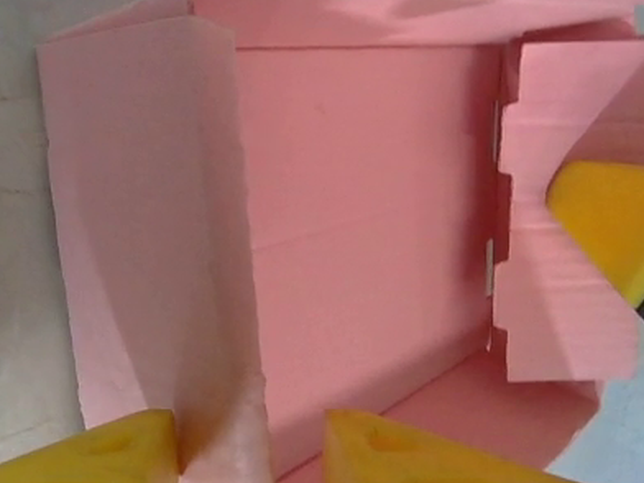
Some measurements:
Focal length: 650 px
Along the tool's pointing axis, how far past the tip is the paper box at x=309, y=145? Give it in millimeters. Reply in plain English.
I'd say 68 millimeters.
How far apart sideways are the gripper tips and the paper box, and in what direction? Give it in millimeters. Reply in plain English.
Around 14 millimeters right.
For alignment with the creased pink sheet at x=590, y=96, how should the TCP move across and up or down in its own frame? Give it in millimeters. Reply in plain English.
Go 91 millimeters right and 23 millimeters up.
